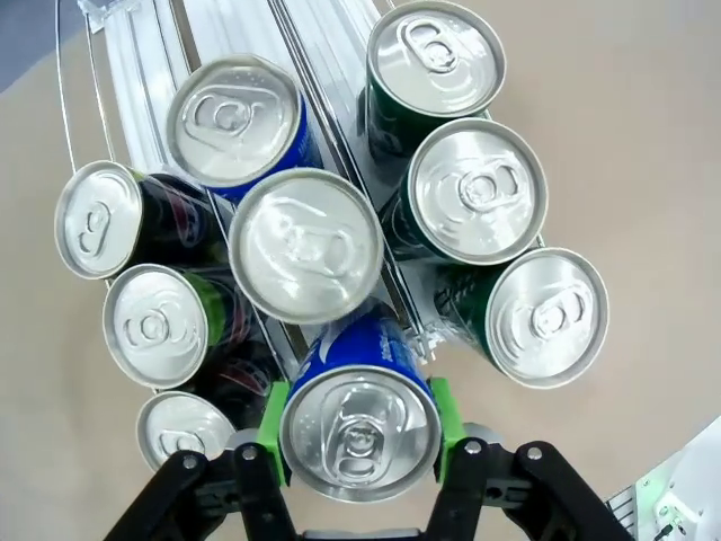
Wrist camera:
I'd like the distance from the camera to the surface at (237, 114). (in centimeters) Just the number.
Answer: 13.3
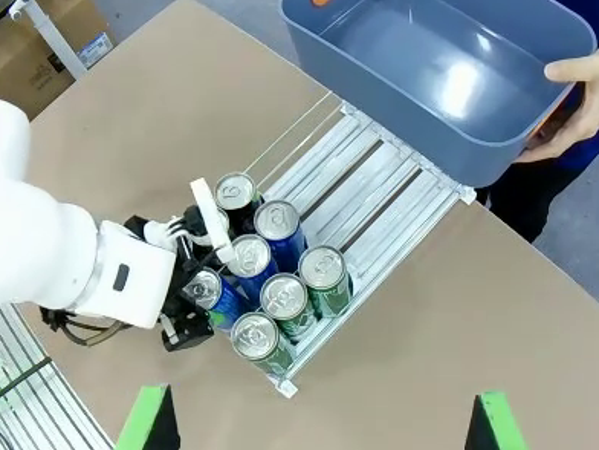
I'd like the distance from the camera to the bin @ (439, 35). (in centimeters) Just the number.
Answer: 60.2
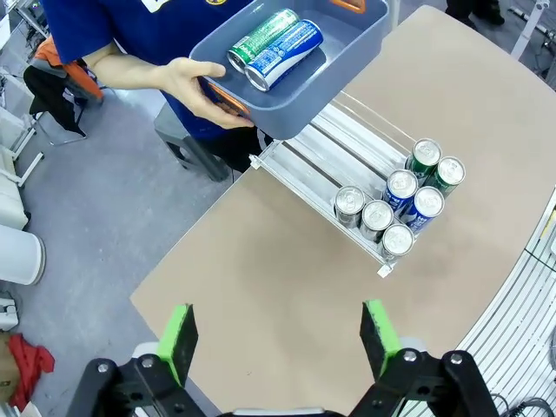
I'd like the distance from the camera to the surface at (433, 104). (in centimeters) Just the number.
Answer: 65.6
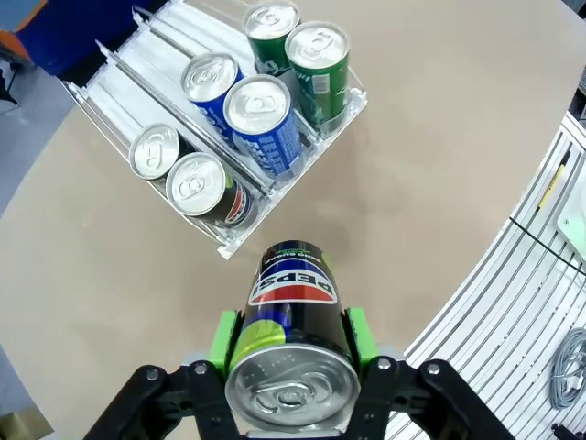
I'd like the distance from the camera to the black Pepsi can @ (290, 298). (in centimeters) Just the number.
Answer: 12.5
